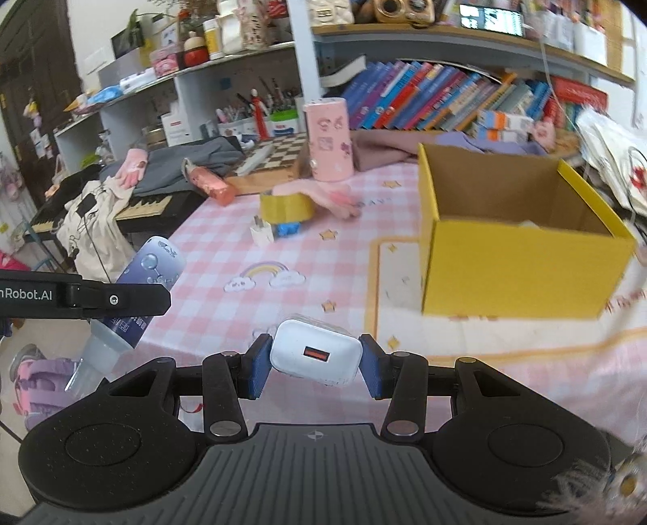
Give the pixel coordinates of a white charger.
Answer:
(x=316, y=358)
Depth estimate for the yellow box @ (x=514, y=267), please. (Unit: inches)
Answer:
About 9.1 in.
What's the 3D distance pixel (x=356, y=213) to pixel (x=511, y=289)? (Unit: inches)
Answer:
About 10.7 in.
